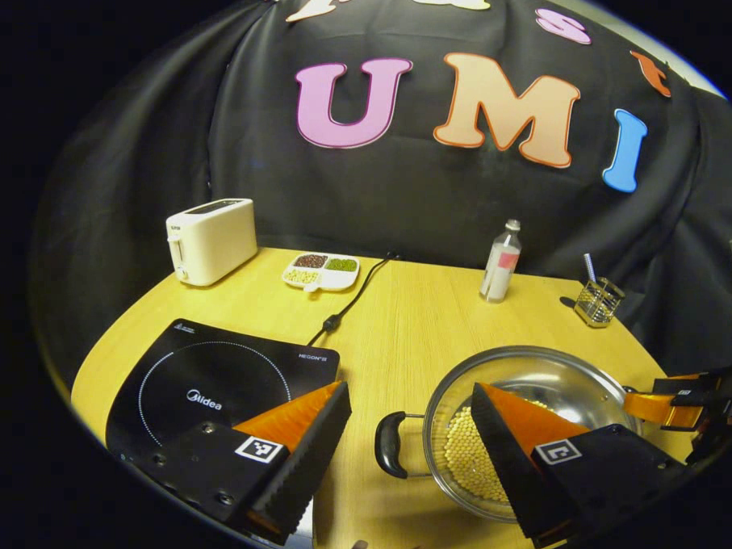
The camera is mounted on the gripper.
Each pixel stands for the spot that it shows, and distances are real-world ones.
The distance from pixel column 314, row 140 to pixel column 342, row 355 is 573 mm.
The distance of pixel column 301, row 429 from pixel column 276, row 249 is about 638 mm.
The distance from the camera to pixel column 276, row 249 is 673 mm.
Between pixel column 342, row 355 and pixel column 301, row 429, the one more in the foreground is pixel column 301, row 429.
Looking at pixel column 314, row 140 and pixel column 511, row 235, the one further back is pixel column 314, row 140.
